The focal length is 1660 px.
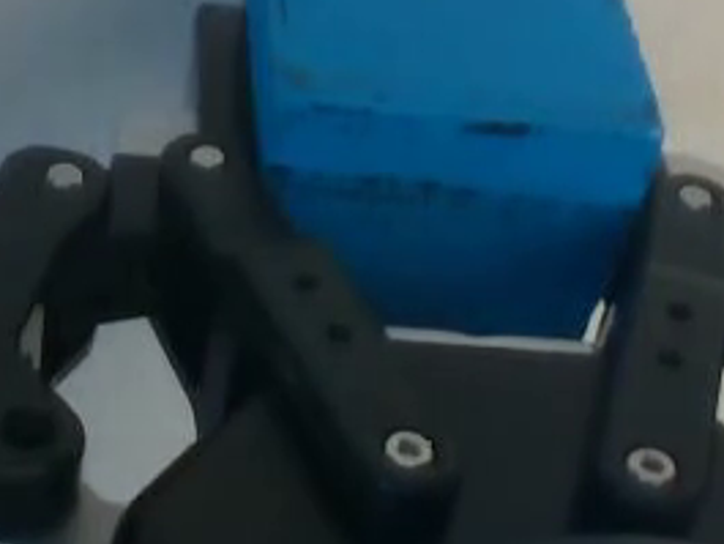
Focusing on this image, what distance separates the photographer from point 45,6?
298 millimetres

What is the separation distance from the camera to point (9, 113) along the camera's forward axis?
31.4 centimetres

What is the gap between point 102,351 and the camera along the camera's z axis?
1.183ft

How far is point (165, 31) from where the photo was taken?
0.30 m

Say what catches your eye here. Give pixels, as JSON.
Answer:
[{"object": "blue cube", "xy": [449, 99]}]

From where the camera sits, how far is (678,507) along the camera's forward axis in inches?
5.61

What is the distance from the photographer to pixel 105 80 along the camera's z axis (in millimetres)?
311

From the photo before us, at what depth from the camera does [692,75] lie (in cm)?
32.5

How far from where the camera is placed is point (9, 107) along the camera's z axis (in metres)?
0.31
